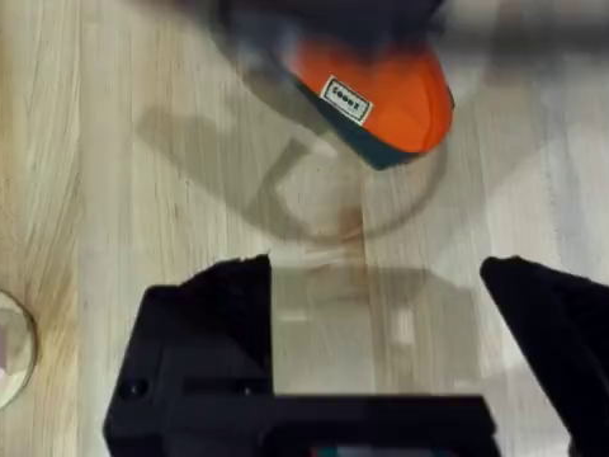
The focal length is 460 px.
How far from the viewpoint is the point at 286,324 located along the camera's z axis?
0.35 meters

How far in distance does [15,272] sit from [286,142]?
24.4 cm

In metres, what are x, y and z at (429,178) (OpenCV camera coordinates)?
(0.095, -0.038, 0.360)

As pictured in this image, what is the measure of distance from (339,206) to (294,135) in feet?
0.22

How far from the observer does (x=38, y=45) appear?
15.31 inches

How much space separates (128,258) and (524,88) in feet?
1.10

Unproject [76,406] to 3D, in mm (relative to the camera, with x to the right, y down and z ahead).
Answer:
(-176, 138, 345)

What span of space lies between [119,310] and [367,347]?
0.633ft

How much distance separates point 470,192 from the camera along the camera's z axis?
358 millimetres

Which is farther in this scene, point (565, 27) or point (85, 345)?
point (565, 27)

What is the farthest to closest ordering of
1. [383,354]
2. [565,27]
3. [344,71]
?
[565,27]
[383,354]
[344,71]

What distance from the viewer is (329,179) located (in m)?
0.36

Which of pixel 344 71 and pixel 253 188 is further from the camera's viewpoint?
pixel 253 188

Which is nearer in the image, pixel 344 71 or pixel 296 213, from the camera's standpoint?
pixel 344 71

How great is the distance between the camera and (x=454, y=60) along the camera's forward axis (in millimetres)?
373

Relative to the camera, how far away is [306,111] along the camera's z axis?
37.2 centimetres

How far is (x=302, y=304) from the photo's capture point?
0.35m

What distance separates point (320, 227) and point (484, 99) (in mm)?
160

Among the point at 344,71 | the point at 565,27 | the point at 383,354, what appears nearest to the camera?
the point at 344,71

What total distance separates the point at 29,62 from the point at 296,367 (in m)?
0.34

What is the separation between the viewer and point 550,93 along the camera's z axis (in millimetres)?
367

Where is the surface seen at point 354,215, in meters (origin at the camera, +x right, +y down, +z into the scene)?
(0.038, -0.010, 0.358)

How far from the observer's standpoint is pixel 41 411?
1.131 ft
